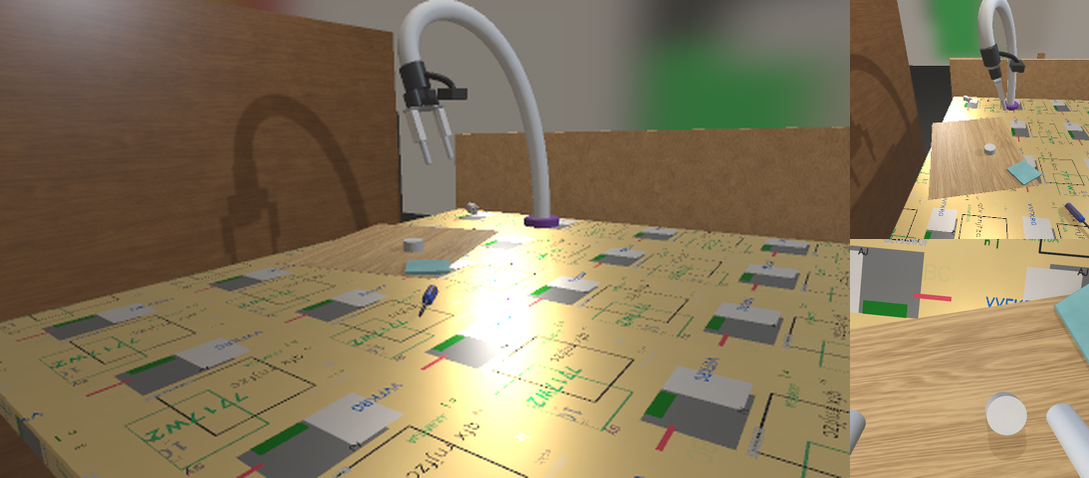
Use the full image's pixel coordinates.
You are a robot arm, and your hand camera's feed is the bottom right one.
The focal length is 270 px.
Looking at this photo, what's the depth of the cap at (1006, 413)? 29.2 centimeters.
Tell me how far into the scene pixel (869, 360) sits, measured from the camera. 31.0 centimeters.
How far from pixel (1019, 424) is the cap at (1006, 413)? 1.8 centimeters.
How far is pixel (975, 284) away from pixel (922, 448)? 20.2 centimeters.
What's the straight distance from pixel (869, 360) over to pixel (1078, 477)? 28.1 centimeters.
quick q: pixel (1019, 424) under 20 centimeters from the cam? Write 1 for yes and 0 for no. 0
What distance is there between pixel (879, 414) and pixel (889, 349)? 7.8 centimeters.
